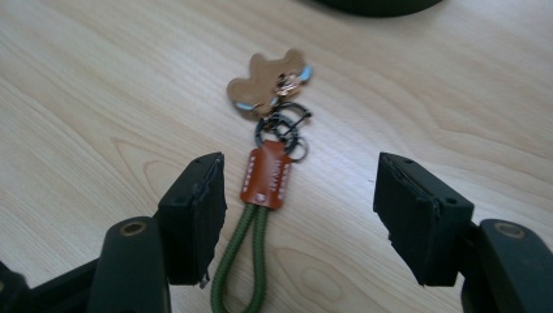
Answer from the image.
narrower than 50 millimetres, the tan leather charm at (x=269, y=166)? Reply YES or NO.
YES
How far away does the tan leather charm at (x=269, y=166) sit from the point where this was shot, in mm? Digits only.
167
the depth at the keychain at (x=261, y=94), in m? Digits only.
0.184
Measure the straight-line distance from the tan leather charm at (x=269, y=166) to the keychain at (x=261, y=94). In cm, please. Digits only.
4.9
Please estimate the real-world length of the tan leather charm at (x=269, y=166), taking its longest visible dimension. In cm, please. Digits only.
3.9
